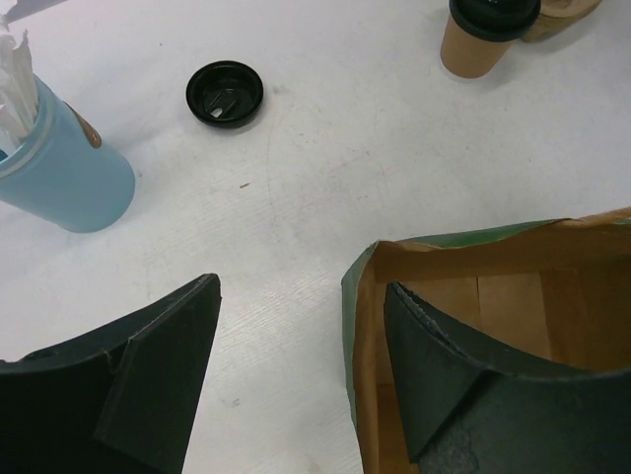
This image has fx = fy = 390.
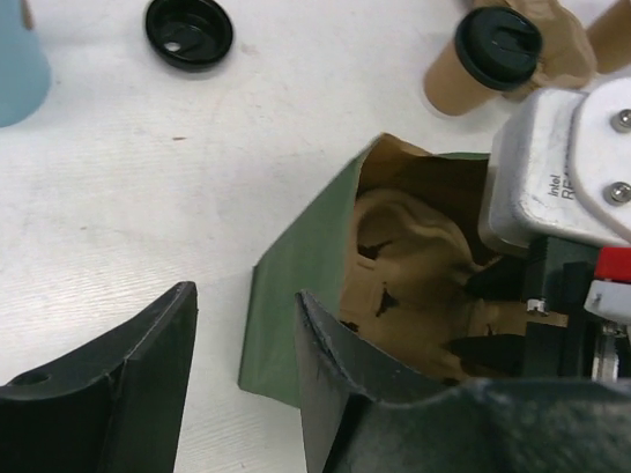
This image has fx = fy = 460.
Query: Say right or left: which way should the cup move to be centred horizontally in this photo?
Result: Left
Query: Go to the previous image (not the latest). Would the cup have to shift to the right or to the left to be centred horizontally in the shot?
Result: Right
